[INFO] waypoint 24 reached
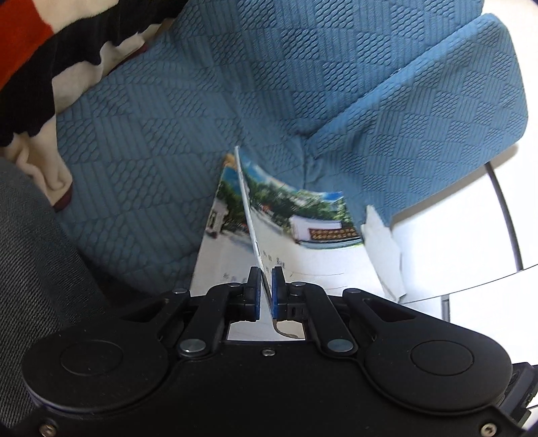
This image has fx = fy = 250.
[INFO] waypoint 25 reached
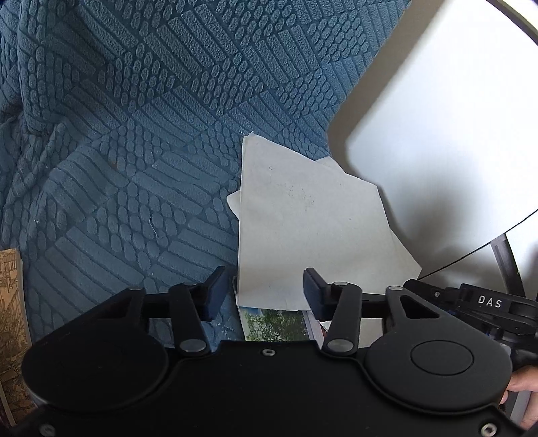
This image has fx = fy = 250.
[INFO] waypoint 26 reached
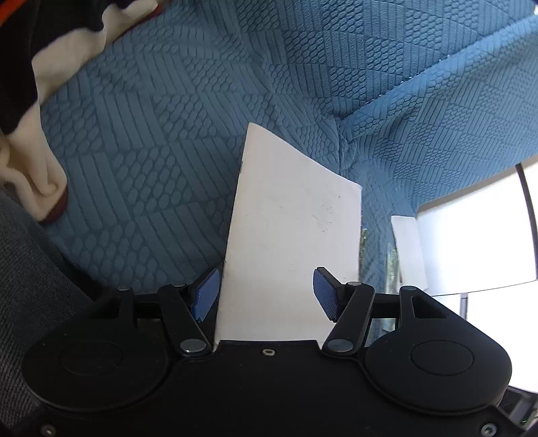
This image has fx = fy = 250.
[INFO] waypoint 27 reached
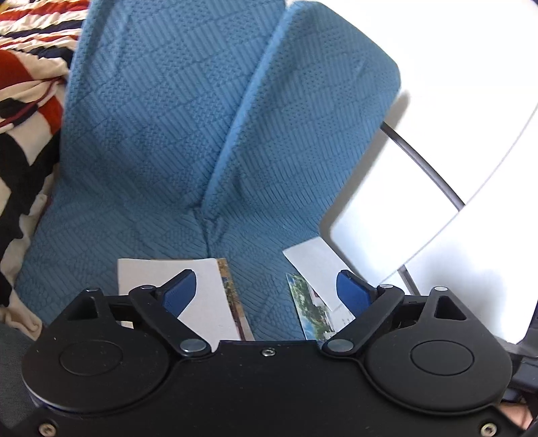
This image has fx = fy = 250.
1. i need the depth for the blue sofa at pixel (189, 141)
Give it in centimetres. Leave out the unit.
47.8
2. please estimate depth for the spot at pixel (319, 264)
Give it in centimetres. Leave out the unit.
64.1
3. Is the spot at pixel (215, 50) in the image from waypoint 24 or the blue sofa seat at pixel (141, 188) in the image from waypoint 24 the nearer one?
blue sofa seat at pixel (141, 188) in the image from waypoint 24
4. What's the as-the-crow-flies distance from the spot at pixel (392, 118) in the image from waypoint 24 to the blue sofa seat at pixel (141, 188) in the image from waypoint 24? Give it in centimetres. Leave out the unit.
43.6
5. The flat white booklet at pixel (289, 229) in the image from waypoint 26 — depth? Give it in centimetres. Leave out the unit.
22.7
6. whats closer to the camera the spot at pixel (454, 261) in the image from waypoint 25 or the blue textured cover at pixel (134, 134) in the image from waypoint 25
blue textured cover at pixel (134, 134) in the image from waypoint 25
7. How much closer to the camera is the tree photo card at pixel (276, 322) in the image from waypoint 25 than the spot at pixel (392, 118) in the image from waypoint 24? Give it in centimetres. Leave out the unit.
26.3
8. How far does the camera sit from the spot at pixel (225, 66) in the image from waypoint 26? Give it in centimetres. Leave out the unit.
28.7
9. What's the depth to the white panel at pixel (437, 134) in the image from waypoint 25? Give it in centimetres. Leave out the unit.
26.1
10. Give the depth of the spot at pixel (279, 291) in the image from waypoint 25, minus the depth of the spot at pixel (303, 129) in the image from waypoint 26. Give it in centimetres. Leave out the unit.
-19.1
